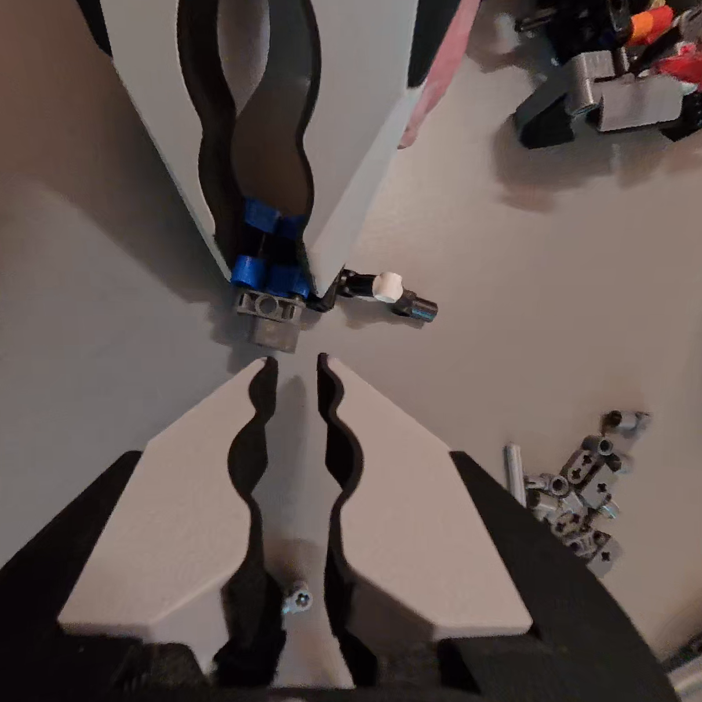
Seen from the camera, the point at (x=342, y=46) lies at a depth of 10 cm.
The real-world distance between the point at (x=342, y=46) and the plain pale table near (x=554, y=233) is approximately 13 cm.
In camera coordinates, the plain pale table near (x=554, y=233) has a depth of 20 cm.
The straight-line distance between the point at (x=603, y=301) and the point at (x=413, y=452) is 15 cm.
